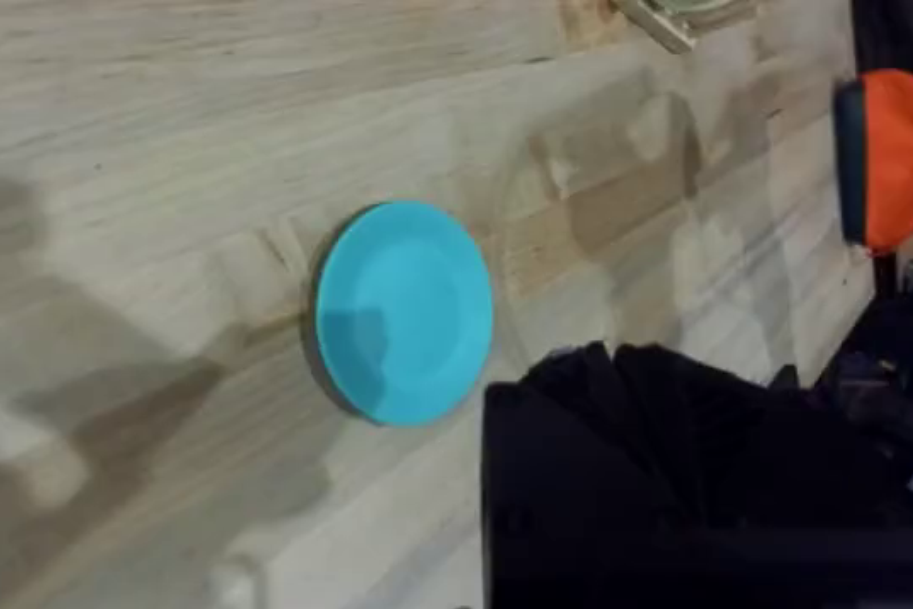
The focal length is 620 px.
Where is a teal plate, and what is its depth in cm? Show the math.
Pixel: (403, 295)
Edges: (403, 201), (403, 424)
Size in pixels = 424 - 201 = 223 px
Real size ~ 11.4 cm
Distance from the camera = focal length * real size / size in pixels = 620 * 11.4 / 223 = 31.7 cm
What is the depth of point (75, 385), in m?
0.222
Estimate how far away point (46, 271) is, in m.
0.217
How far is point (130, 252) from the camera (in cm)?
23.5
